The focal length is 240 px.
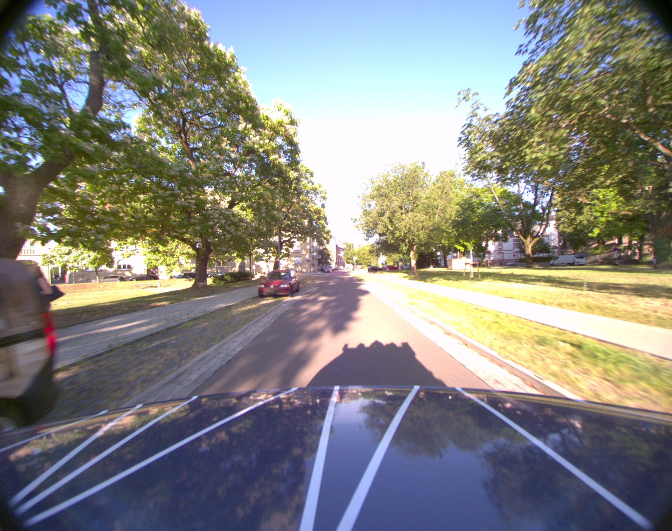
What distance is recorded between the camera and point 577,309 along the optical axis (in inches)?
260

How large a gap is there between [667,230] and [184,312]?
3013 centimetres

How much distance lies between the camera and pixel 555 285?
1121 centimetres

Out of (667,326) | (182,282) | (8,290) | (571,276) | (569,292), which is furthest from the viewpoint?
(182,282)

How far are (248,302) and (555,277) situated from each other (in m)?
19.4

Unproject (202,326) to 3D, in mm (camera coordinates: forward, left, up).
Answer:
(7015, 3994, -1727)

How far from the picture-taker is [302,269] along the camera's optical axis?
60.3 metres

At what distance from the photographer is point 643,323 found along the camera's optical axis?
5.11 metres

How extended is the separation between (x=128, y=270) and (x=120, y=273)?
1.42 meters

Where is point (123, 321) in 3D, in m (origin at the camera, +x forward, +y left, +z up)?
(7.46, 6.78, -1.68)

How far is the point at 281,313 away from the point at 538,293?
985 cm

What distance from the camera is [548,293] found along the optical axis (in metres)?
8.78

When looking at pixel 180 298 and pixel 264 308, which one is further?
pixel 180 298

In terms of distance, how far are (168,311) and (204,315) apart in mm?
2086

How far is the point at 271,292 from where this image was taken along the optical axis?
11.7 meters

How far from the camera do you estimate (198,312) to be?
877cm

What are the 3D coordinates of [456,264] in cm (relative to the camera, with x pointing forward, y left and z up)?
(3505, -1769, 61)

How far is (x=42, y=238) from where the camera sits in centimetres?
616

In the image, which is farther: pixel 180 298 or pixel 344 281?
pixel 344 281

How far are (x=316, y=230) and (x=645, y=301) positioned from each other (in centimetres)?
2869

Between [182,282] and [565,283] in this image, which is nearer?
[565,283]

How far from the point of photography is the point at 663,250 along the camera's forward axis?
656 inches

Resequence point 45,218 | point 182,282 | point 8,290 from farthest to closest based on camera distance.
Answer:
point 182,282 → point 45,218 → point 8,290
